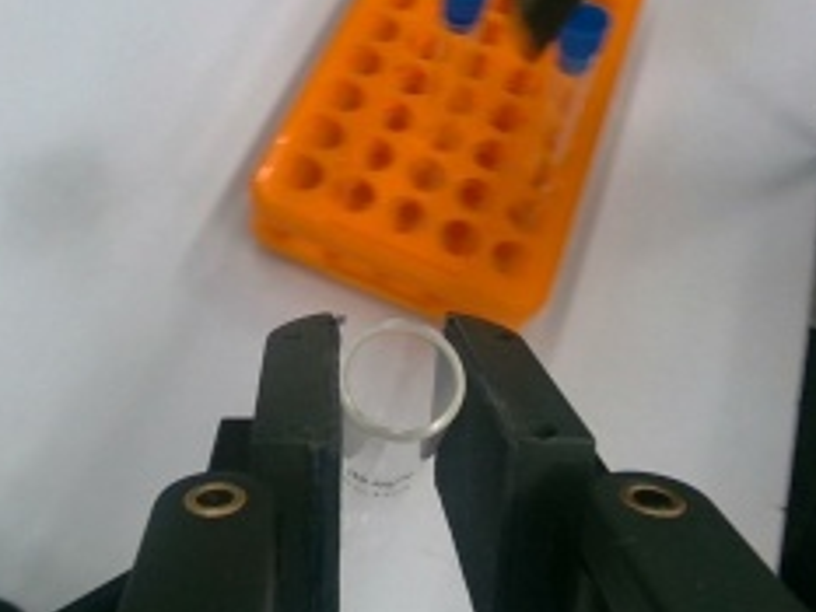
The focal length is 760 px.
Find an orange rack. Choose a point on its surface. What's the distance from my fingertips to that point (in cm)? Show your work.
Where the fingertips would meet: at (388, 372), depth ≈ 11.2 cm
Orange rack: at (400, 155), depth ≈ 31.0 cm
Ahead = object depth - fingertip depth = 31.0 - 11.2 = 19.8 cm
Right of the fingertips ≈ 2.4 cm
Down from the fingertips ≈ -7.7 cm
Total distance = sqrt(ahead^2 + right^2 + down^2) = sqrt(19.8^2 + 2.4^2 + (-7.7)^2) = 21.4 cm
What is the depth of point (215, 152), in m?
0.36
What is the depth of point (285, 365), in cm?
9.4
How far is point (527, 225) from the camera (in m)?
0.31
